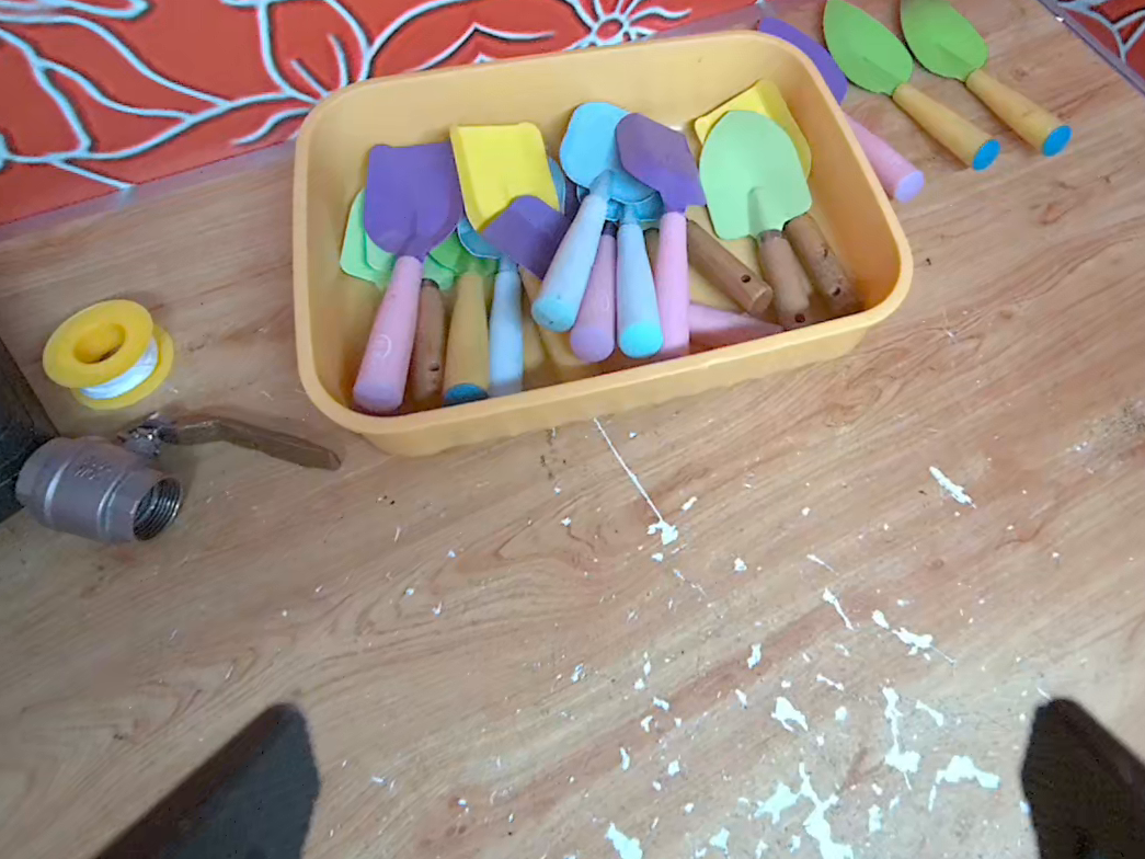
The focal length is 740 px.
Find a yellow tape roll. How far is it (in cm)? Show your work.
Position in the image: (107, 350)
Edge pixels: (73, 315), (145, 397)
Apparent span = √((145 − 73)² + (397 − 315)²) = 109 px
True span ≈ 6.2 cm
Distance = focal length × true span ÷ apparent span = 740 × 6.2 ÷ 109 = 42.1 cm
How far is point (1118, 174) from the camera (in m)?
0.596
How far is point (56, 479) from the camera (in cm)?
36.9
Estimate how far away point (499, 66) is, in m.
0.503
